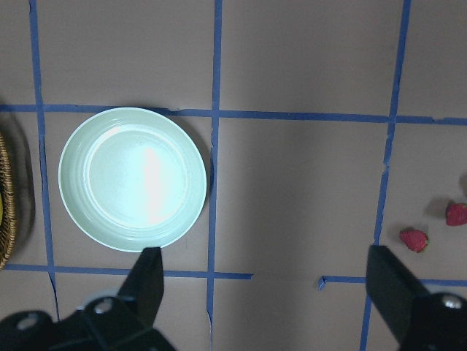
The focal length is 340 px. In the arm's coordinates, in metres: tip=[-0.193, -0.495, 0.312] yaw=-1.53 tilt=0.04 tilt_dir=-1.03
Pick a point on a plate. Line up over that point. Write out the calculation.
Plate: pixel (132, 172)
Going straight down, the gripper lands at: (244, 159)
Offset right in the image ~ -0.154 m
Offset up in the image ~ -0.014 m
Image right, in the arm's axes = (cos(yaw), sin(yaw)) = (cos(-1.53), sin(-1.53)) = (0.041, -0.999)
Image up, in the arm's axes = (-sin(yaw), cos(yaw)) = (0.999, 0.041)
Move = offset right * image right + offset up * image up = -0.154 * (0.041, -0.999) + (-0.014) * (0.999, 0.041) = (-0.020, 0.153) m
Target = tip + move = (-0.193, -0.495) + (-0.020, 0.153) = (-0.213, -0.342) m
Distance to move = sqrt((-0.020)**2 + 0.153**2) = 0.154 m
Lined up already (within 0.02 m)? 0.154 >= 0.02, so no
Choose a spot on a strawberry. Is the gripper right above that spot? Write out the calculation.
Strawberry: pixel (414, 238)
Going straight down, the gripper lands at: (244, 159)
Offset right in the image ~ 0.231 m
Offset up in the image ~ -0.111 m
Image right, in the arm's axes = (cos(yaw), sin(yaw)) = (cos(-1.53), sin(-1.53)) = (0.041, -0.999)
Image up, in the arm's axes = (-sin(yaw), cos(yaw)) = (0.999, 0.041)
Move = offset right * image right + offset up * image up = 0.231 * (0.041, -0.999) + (-0.111) * (0.999, 0.041) = (-0.101, -0.235) m
Target = tip + move = (-0.193, -0.495) + (-0.101, -0.235) = (-0.294, -0.730) m
Distance to move = sqrt((-0.101)**2 + (-0.235)**2) = 0.256 m
Lined up (within 0.02 m)? 0.256 >= 0.02, so no
